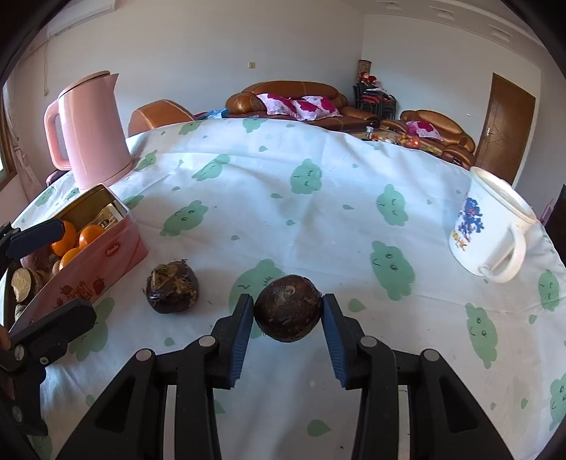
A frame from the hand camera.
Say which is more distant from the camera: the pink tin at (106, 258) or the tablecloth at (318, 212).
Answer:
tablecloth
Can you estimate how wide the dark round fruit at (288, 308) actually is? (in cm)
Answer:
3.8
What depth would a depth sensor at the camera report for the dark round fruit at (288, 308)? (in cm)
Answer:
10.8
